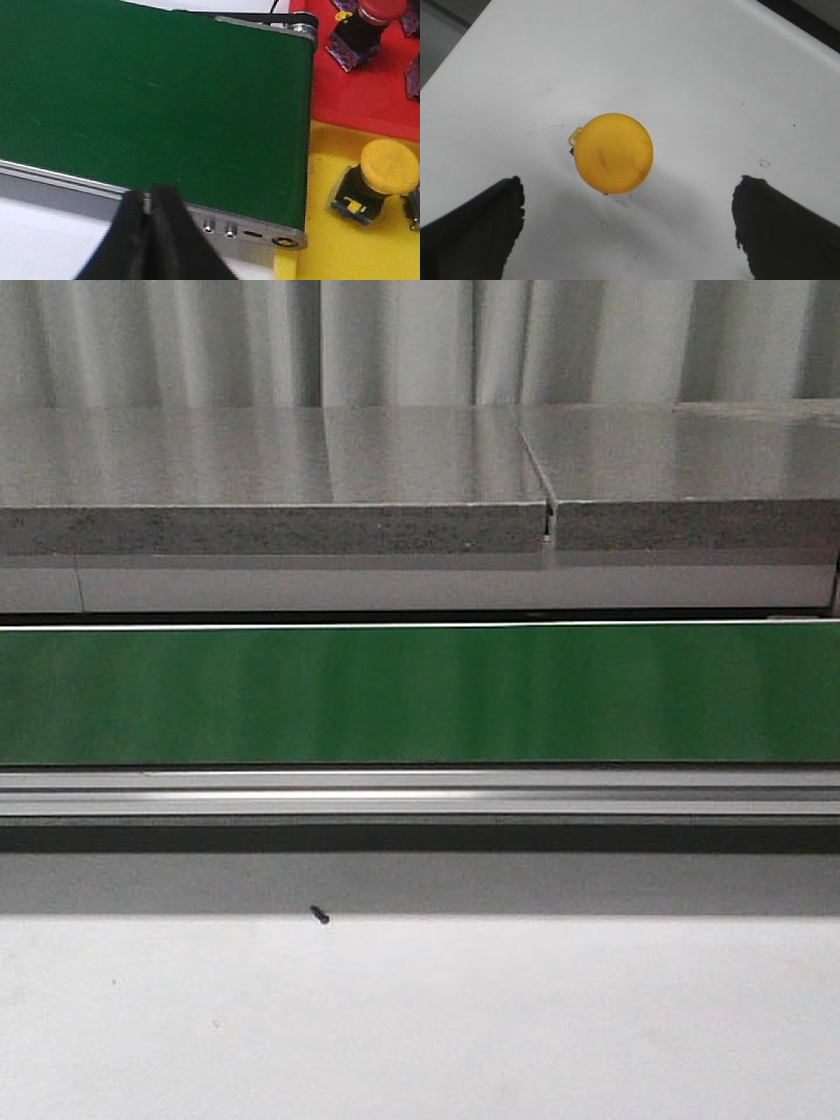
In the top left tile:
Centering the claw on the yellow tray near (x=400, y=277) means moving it 17.5 cm to the right and 18.2 cm down.
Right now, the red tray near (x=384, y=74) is 40.2 cm from the gripper tips.
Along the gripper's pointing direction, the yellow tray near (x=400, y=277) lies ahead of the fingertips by 20.0 cm.
